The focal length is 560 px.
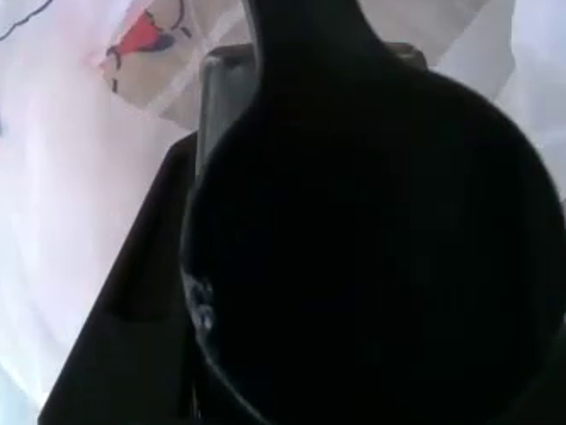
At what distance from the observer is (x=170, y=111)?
285 mm

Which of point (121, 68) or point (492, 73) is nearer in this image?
point (492, 73)

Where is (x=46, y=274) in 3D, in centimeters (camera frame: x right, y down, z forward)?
(-10.1, 2.6, 23.2)

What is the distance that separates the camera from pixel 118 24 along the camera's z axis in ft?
0.757

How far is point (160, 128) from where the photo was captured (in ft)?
0.932

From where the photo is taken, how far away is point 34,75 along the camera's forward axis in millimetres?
219

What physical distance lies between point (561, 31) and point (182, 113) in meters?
0.178

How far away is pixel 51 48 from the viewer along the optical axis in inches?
8.53

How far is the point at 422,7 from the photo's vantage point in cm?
24.0

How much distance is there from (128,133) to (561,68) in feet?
0.616

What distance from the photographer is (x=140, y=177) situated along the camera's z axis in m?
0.279

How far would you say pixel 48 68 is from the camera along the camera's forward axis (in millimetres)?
222

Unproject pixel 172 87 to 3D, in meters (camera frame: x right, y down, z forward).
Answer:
(-0.058, -0.066, 0.285)

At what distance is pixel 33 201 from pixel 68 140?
0.104 ft

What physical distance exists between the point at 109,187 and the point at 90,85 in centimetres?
5.0

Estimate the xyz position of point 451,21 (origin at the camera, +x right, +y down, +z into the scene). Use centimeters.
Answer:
(7.1, -8.1, 23.4)

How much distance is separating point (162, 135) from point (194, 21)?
0.061 meters

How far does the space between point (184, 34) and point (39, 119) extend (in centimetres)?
9.0

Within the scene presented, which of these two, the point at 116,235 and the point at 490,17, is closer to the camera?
the point at 490,17

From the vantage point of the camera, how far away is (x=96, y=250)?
258mm
